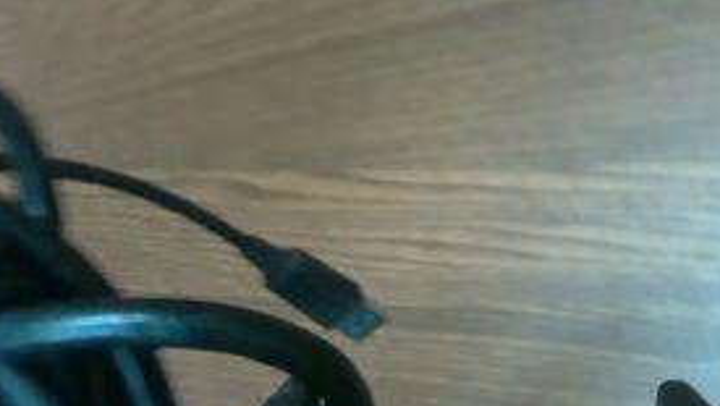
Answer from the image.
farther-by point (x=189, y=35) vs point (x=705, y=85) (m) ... 0.17
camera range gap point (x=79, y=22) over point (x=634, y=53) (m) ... 0.20
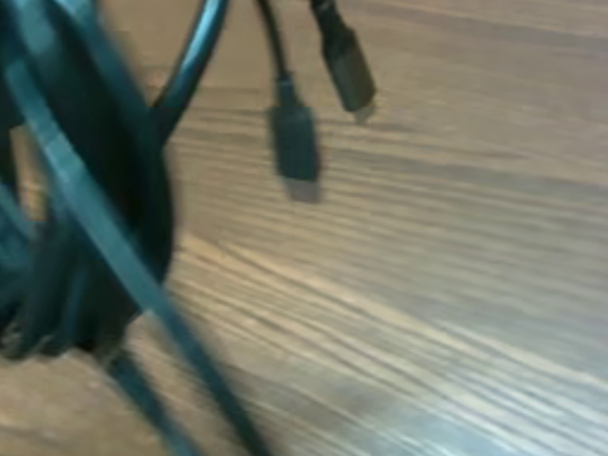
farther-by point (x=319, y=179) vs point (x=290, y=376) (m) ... 0.07
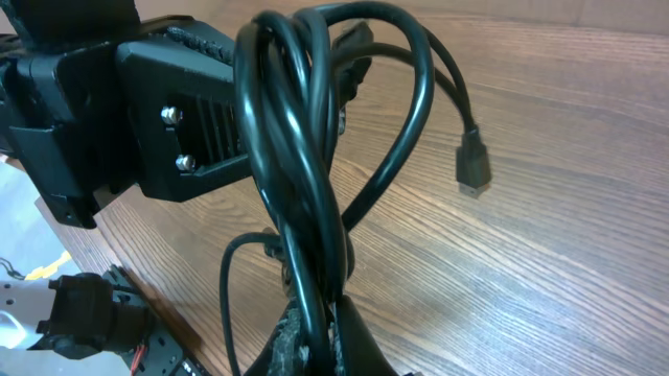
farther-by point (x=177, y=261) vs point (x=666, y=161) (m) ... 0.17
